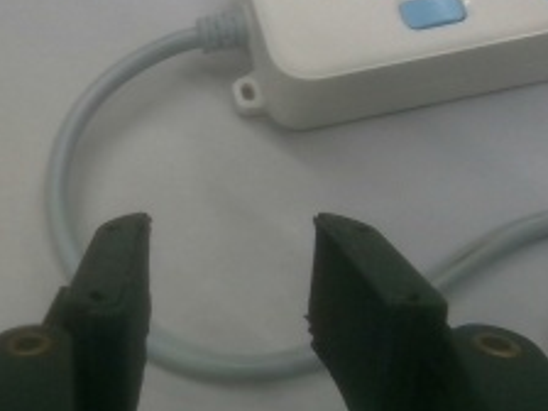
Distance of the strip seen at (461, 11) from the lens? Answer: About 16.8cm.
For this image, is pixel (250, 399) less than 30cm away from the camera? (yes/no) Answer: Yes.
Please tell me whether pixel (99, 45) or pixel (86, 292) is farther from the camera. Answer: Pixel (99, 45).
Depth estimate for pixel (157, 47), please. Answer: About 17.2cm.
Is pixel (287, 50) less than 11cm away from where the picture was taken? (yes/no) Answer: No.
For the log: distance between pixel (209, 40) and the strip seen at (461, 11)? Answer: About 7.5cm.
